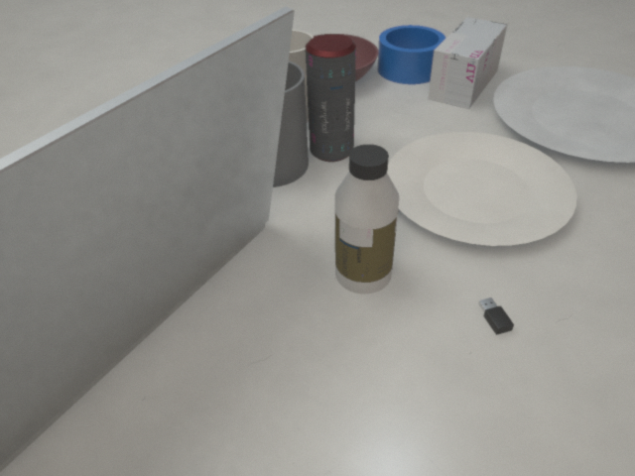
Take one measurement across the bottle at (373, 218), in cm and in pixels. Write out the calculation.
Physical size ≈ 4.9 cm
Edges: (335, 218), (397, 218)
Size in pixels = 397 - 335 = 62 px
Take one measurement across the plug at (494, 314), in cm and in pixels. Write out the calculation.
Physical size ≈ 3.4 cm
Edges: (484, 298), (506, 331)
Size in pixels = sqrt((506 - 484)^2 + (331 - 298)^2) = 40 px
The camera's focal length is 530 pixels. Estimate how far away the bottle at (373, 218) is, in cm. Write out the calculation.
Depth = focal length * physical size / size in pixels = 530 * 4.9 / 62 = 41.9 cm
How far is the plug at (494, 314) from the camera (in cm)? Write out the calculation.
Depth = focal length * physical size / size in pixels = 530 * 3.4 / 40 = 45.0 cm
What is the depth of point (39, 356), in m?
0.328
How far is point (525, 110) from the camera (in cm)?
67.7
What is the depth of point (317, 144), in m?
0.603
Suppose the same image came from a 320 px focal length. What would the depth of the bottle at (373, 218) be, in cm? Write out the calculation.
Depth = focal length * physical size / size in pixels = 320 * 4.9 / 62 = 25.3 cm
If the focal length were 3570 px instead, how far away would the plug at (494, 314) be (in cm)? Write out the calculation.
Depth = focal length * physical size / size in pixels = 3570 * 3.4 / 40 = 303.4 cm
